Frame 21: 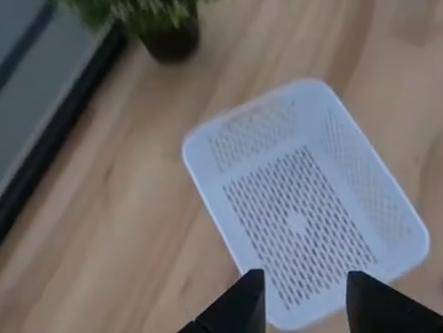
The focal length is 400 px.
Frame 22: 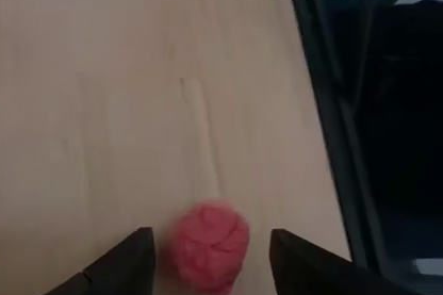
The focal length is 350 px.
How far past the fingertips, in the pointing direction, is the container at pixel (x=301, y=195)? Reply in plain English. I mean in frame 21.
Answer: Something like 11.9 inches.
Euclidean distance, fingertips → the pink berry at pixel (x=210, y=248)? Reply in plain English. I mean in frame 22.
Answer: The gap is 0.4 inches.
